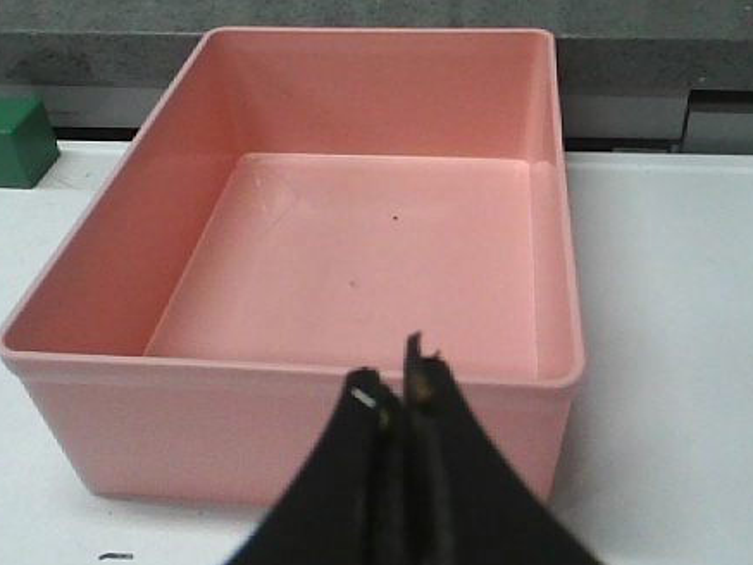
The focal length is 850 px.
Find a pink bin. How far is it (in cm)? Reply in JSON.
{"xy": [329, 193], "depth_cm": 60.5}
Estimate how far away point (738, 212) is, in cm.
57.1
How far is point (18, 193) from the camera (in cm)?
62.8
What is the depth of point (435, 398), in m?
0.10
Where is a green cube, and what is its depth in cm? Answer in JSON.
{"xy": [4, 140], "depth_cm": 61.1}
